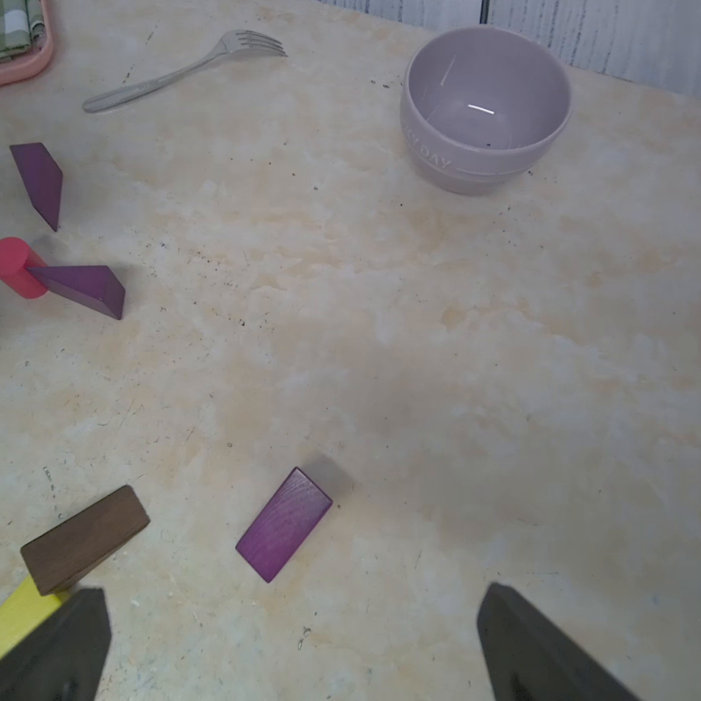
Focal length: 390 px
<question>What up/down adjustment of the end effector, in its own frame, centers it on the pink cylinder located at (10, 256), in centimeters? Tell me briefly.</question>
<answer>You'd move 3.3 centimeters up.</answer>
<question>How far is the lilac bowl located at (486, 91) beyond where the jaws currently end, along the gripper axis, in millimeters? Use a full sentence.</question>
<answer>Measured along the approach axis, the fingertips are short of the lilac bowl located at (486, 91) by 296 millimeters.</answer>
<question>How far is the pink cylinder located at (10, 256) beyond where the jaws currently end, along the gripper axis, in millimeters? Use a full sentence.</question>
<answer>Measured along the approach axis, the fingertips are short of the pink cylinder located at (10, 256) by 214 millimeters.</answer>
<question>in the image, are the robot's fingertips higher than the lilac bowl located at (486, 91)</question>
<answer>No.</answer>
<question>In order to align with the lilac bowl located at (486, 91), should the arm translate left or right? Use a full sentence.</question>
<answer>To bring the tool in line with the lilac bowl located at (486, 91), nudge it right.</answer>
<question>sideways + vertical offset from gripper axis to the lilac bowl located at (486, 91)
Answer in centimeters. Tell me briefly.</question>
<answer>Move 14.1 centimeters to the right and 13.3 centimeters up.</answer>
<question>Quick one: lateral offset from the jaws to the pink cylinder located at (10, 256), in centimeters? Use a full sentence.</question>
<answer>The left/right gap between the gripper fingers and the pink cylinder located at (10, 256) measures 20.2 centimeters to the left.</answer>
